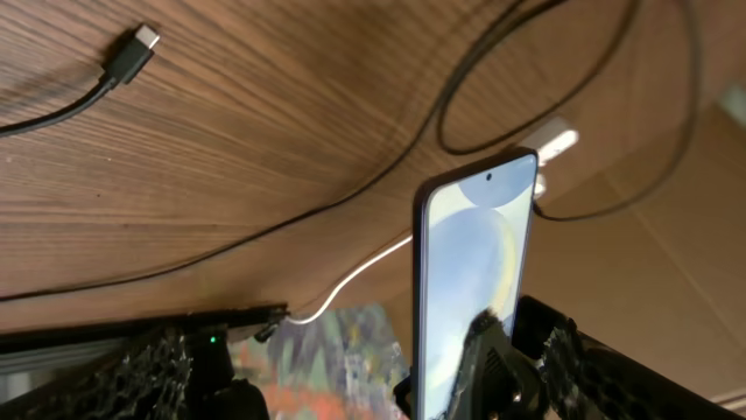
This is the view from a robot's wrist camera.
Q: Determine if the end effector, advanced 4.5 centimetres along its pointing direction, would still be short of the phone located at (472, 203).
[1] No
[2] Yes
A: [2]
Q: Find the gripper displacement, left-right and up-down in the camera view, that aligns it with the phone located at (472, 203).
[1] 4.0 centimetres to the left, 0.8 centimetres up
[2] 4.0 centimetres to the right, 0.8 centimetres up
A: [2]
